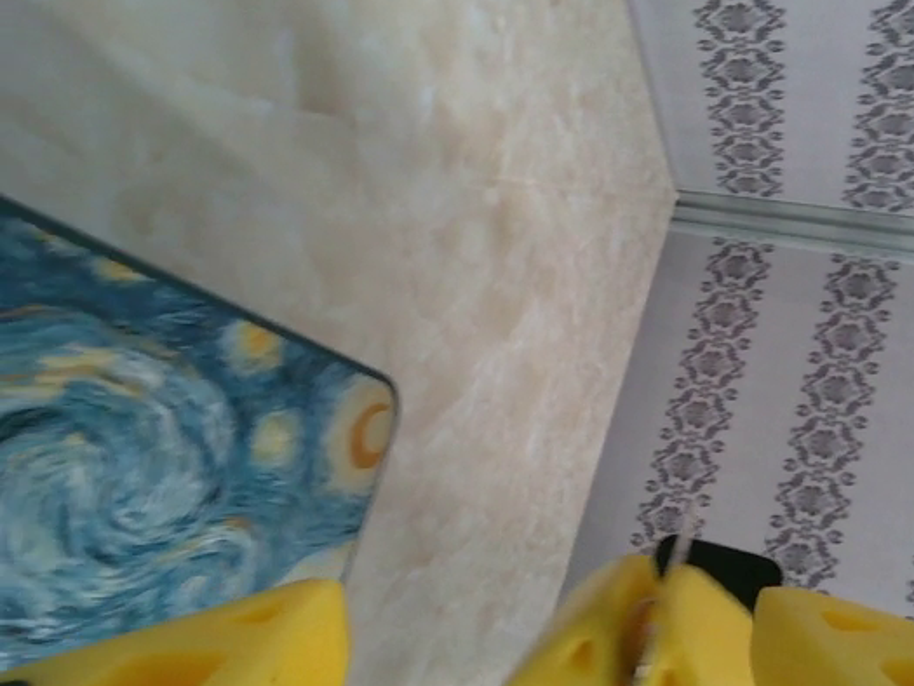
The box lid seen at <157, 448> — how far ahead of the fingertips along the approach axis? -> Around 0.043 m
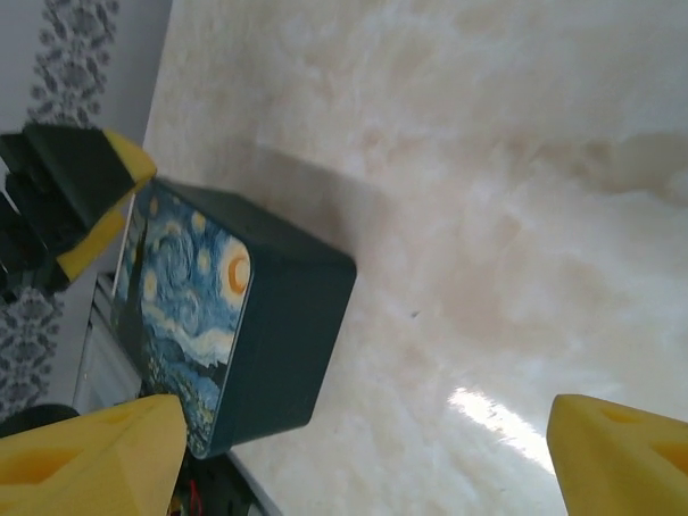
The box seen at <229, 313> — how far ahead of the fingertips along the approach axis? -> Around 0.126 m
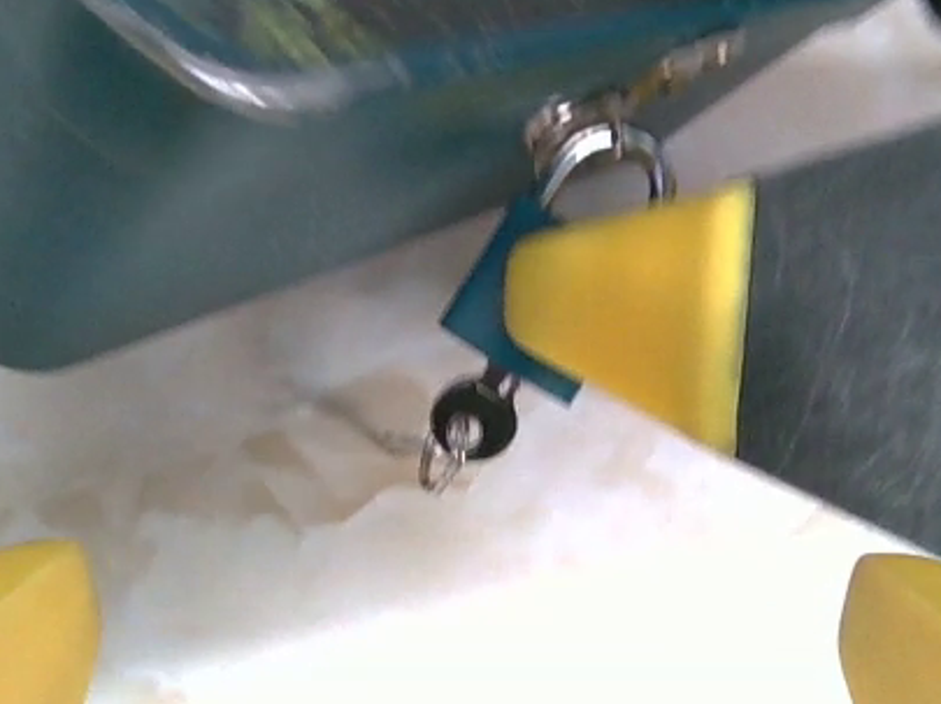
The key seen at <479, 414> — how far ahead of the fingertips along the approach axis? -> Around 0.043 m
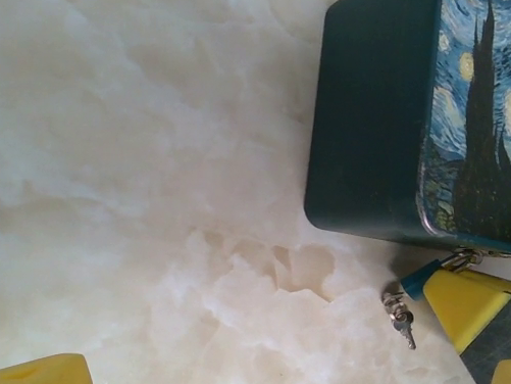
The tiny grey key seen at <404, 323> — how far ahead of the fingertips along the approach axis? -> Around 0.126 m
